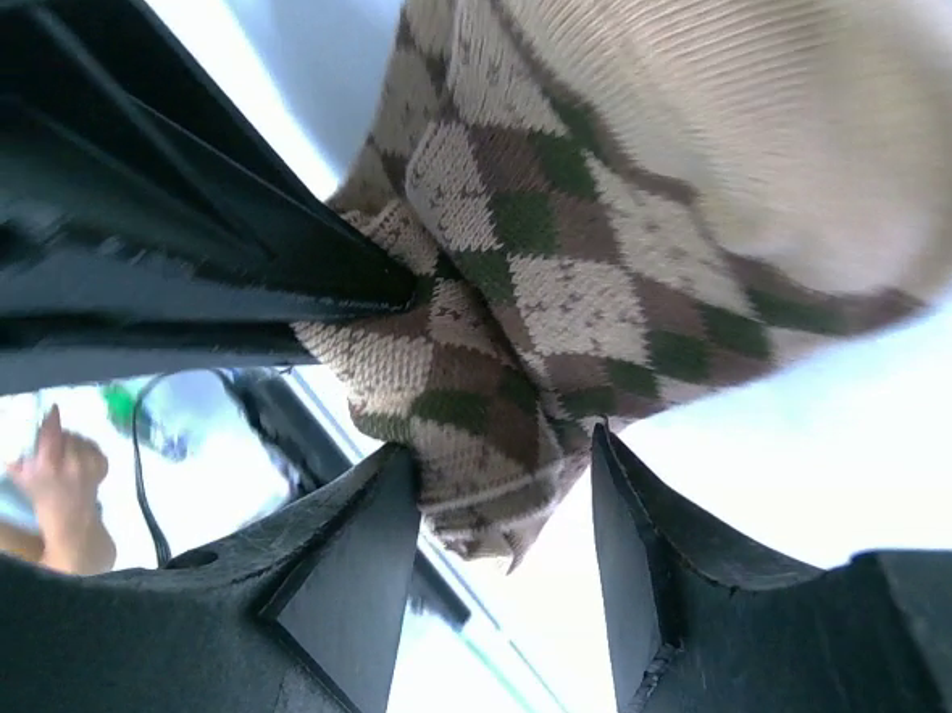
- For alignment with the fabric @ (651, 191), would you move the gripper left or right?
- right
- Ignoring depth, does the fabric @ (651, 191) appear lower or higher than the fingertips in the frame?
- higher
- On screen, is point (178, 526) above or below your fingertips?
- below
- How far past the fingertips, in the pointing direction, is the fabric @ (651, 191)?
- approx. 0.2 inches
